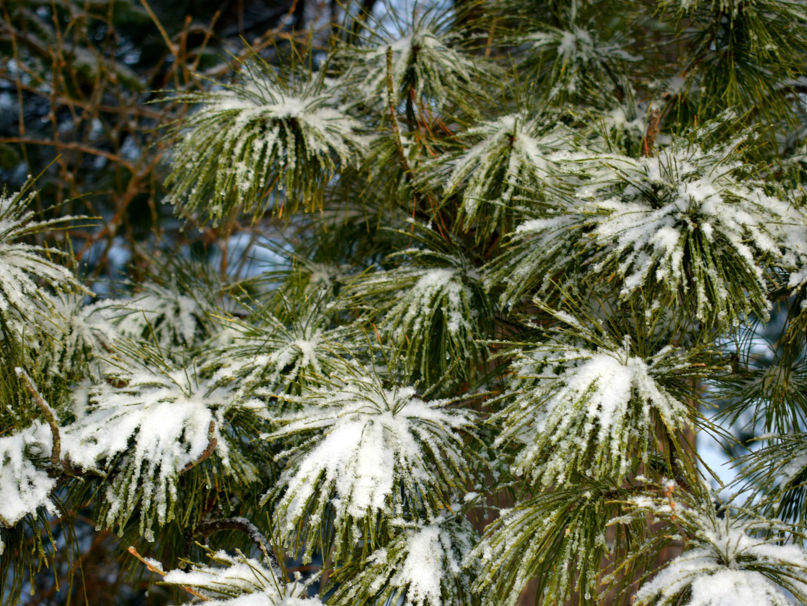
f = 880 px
From the camera's viewpoint, the farther of the small brown twig at 395,122 and the curved branch at 47,417 is the small brown twig.
The real-world width of the curved branch at 47,417 is close to 0.7 centimeters.
From the curved branch at 47,417 to the small brown twig at 395,122 it is 39.9 centimeters.
